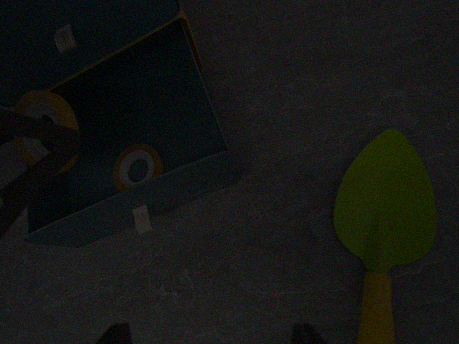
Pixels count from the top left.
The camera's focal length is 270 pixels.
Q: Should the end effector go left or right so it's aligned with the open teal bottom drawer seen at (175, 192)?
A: left
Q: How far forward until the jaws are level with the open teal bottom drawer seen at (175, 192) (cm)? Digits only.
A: 14.7
